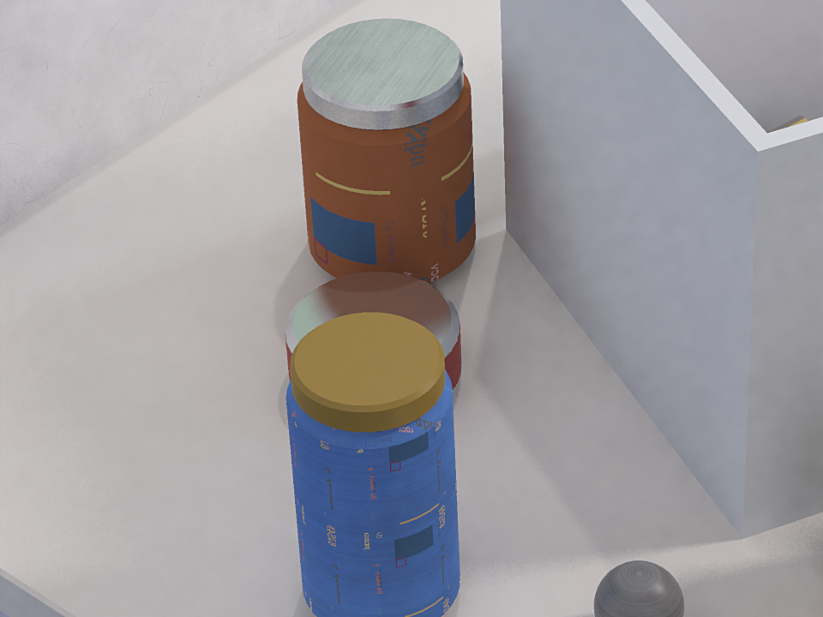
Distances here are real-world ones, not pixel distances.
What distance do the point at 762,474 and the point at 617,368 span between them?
133 millimetres

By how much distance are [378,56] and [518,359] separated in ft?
0.542

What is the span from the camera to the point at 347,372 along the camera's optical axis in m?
1.278

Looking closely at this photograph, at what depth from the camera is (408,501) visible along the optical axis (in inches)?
50.93

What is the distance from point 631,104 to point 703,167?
0.070 meters

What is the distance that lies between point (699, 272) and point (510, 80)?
20.3cm

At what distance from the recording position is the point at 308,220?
5.067 feet

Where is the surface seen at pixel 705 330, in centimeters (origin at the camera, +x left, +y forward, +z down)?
(-13.2, 136.0, 1.0)

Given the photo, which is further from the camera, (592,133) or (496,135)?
(496,135)

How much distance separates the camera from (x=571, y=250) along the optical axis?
4.900 feet

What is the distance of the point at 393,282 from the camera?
1490 mm

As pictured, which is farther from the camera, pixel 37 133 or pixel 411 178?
pixel 37 133

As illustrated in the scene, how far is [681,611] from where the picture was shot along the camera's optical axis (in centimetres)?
132.2

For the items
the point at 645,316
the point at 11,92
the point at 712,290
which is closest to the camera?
the point at 712,290

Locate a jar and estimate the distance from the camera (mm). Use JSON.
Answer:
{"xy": [387, 151], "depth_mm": 1478}

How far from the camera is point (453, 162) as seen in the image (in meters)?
1.502

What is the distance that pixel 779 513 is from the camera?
138.9 centimetres

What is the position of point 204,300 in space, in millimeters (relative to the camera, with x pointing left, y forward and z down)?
(105, 1541, -4)
